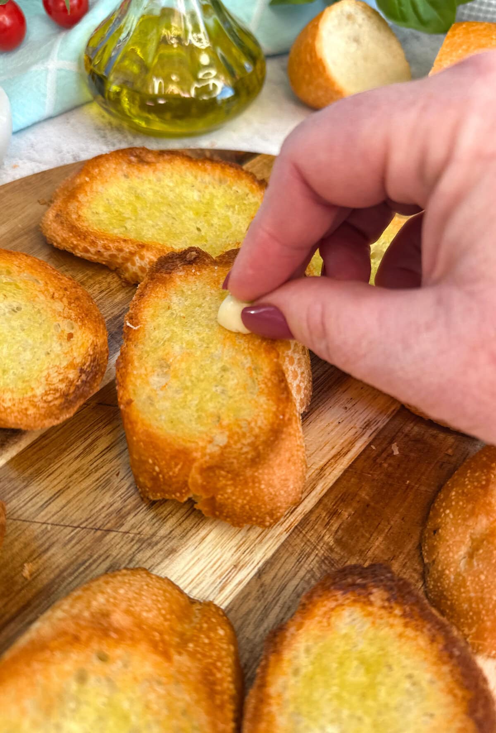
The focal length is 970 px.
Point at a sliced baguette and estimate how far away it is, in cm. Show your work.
Location: (209, 398)
Opposite edges: (158, 262), (261, 525)
Apparent span = sqrt((261 - 158)**2 + (525 - 262)**2) = 282 px
True span ~ 7.3 cm
Depth = focal length * true span / apparent span = 970 * 7.3 / 282 = 25.1 cm
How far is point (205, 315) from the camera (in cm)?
26.3
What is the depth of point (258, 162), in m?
0.332
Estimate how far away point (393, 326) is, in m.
0.196
